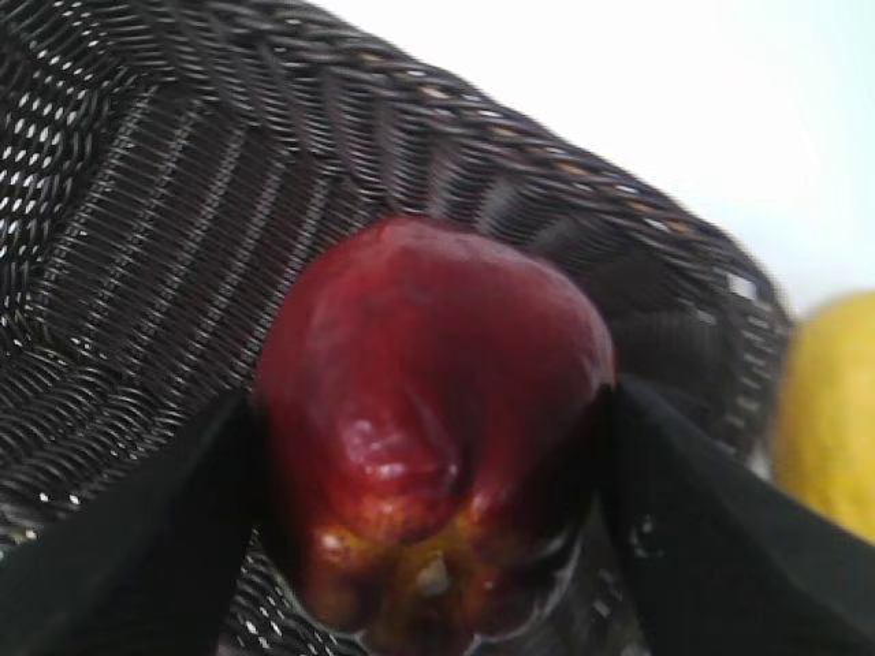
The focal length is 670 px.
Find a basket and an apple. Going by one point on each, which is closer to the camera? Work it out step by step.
Basket: at (193, 144), depth ≈ 29.2 cm
Apple: at (435, 375), depth ≈ 9.2 cm
Comparison: 9.2 < 29.2
Closer to the camera: apple
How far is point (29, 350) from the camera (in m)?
0.304
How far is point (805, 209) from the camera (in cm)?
26.0
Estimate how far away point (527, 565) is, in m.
0.099
